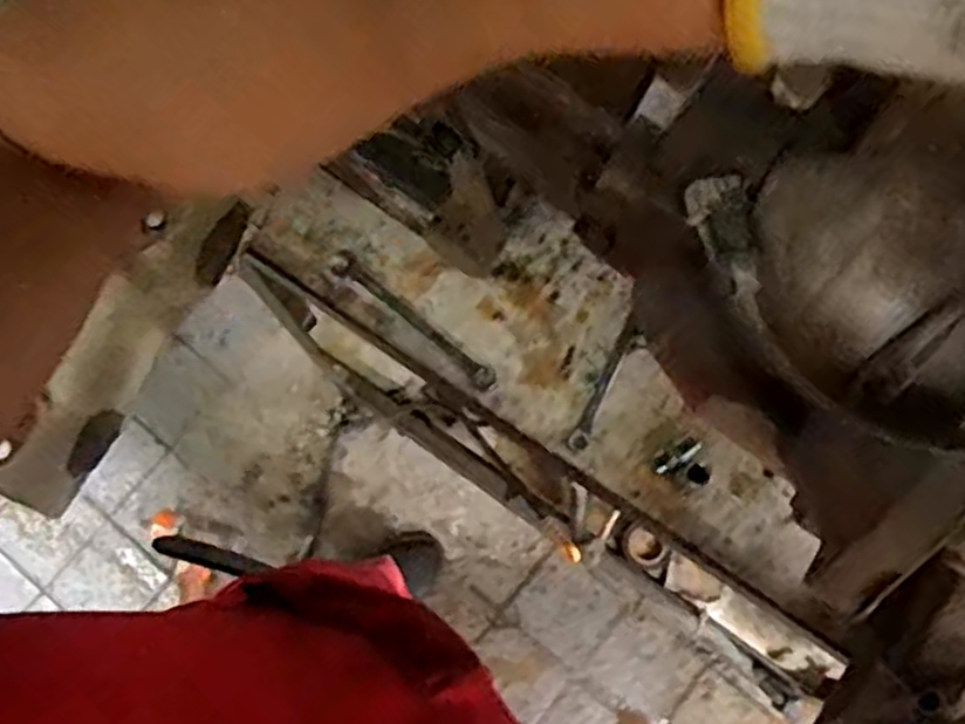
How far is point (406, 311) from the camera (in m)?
0.732
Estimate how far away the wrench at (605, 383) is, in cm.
72.1
